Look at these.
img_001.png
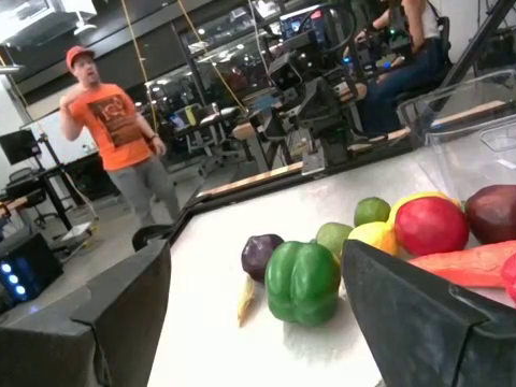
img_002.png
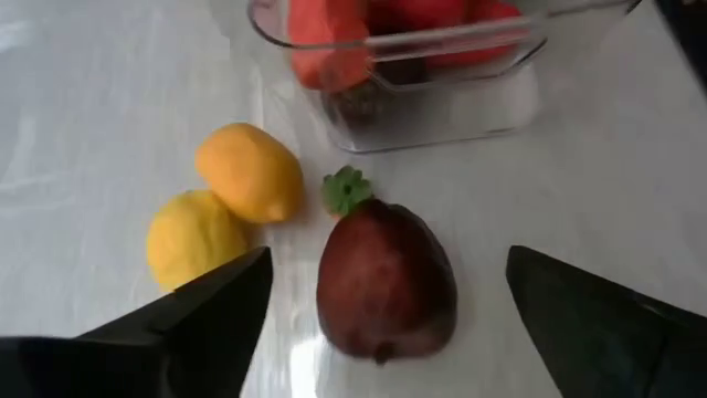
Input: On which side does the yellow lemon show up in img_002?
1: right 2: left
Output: 2
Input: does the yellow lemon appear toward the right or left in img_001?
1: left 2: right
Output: 2
